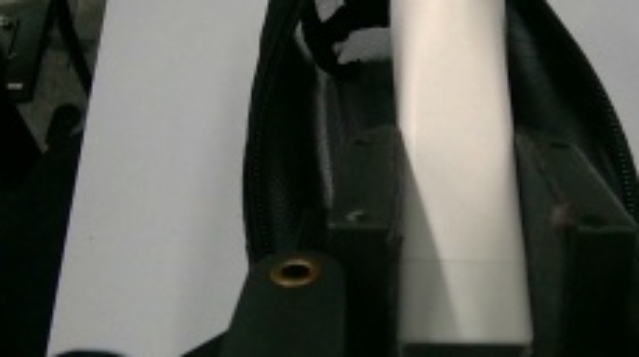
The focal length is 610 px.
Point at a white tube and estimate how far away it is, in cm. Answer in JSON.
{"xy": [464, 322], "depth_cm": 8.6}
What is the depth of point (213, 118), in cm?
23.6
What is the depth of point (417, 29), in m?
0.14
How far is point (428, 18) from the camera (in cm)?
13.6
